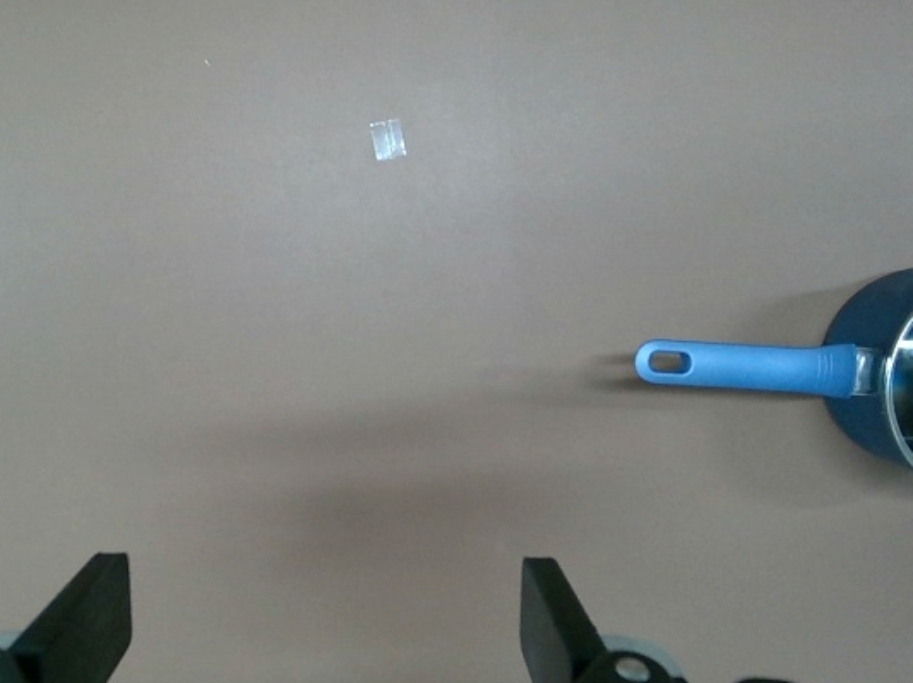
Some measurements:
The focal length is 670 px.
Question: Consider the handle. Is the small pale scrap to its right or its left in the image?
a. left
b. right
Answer: a. left

Question: In the photo, compared with the small pale scrap, is the handle down or up?
a. up
b. down
Answer: b. down

Question: If the gripper travels 20 inches the way it's pointing, do its fingertips stop short of the point level with the small pale scrap?
a. No
b. Yes
Answer: a. No

